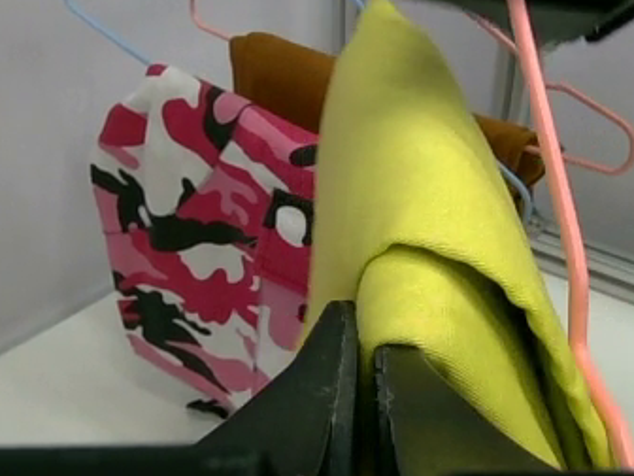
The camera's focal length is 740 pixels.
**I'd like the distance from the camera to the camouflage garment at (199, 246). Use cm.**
about 55.4 centimeters

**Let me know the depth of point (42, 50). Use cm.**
about 68.0 centimeters

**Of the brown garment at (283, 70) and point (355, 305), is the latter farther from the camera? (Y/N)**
N

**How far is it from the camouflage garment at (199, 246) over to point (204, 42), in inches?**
about 13.8 inches

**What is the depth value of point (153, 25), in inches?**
about 30.0 inches

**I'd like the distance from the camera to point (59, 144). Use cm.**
about 73.2 centimeters

